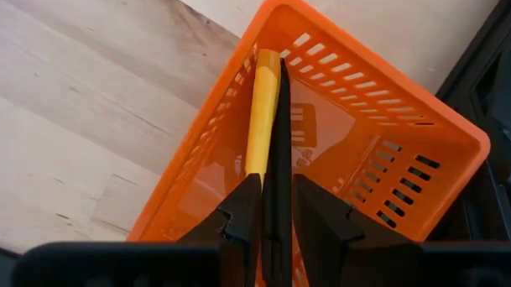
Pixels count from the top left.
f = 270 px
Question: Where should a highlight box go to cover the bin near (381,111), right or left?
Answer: right

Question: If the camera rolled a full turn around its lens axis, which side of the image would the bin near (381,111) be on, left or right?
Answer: right

